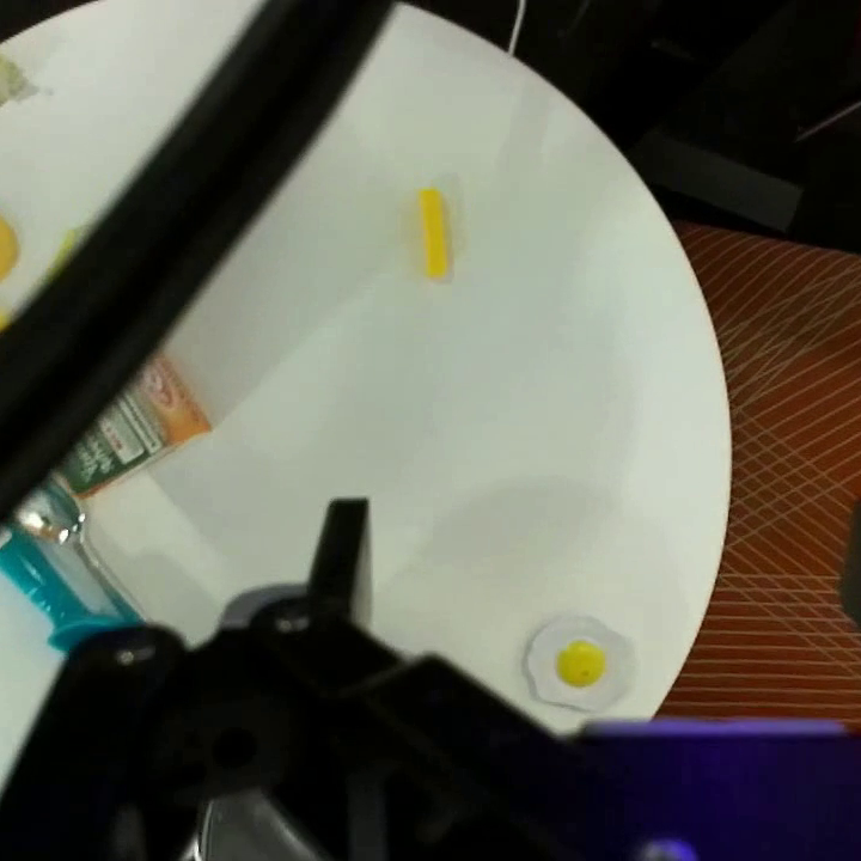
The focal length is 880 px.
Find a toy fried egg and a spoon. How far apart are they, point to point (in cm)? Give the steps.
Toy fried egg: pixel (579, 665), depth: about 57.6 cm
Spoon: pixel (53, 518), depth: about 54.0 cm
Offset in the image plane: about 34.5 cm
Depth offset = 57.6 - 54.0 = 3.6 cm
Total distance = sqrt(offset in the image plane^2 + depth offset^2) = sqrt(34.5^2 + 3.6^2) = 34.7 cm
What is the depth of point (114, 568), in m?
0.558
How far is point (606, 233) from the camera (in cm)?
55.8
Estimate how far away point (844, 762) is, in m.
0.092
